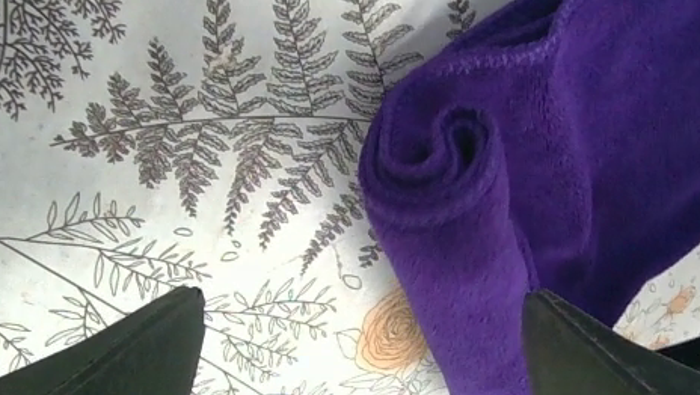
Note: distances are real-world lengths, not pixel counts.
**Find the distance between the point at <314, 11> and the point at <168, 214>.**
Approx. 0.066m

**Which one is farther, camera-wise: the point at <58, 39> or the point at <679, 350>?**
The point at <679, 350>

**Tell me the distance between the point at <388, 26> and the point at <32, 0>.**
Approx. 0.088m

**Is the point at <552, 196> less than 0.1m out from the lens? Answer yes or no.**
No

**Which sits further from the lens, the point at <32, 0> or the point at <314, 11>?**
The point at <314, 11>

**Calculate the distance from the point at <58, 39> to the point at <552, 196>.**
Approx. 0.155m

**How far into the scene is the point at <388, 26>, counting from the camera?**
Approx. 0.180m

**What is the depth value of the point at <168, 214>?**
Approx. 0.174m

